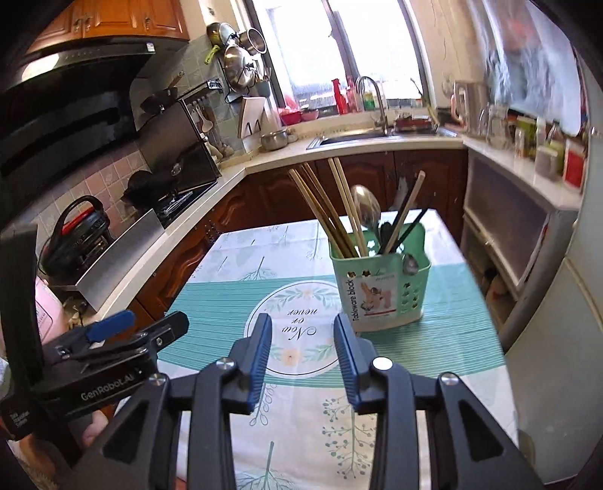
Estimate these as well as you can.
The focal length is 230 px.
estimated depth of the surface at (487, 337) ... 25.3 centimeters.
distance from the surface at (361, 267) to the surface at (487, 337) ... 24.2 centimeters.
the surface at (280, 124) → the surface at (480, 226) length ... 137.6 centimeters.
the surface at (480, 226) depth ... 77.3 centimeters.
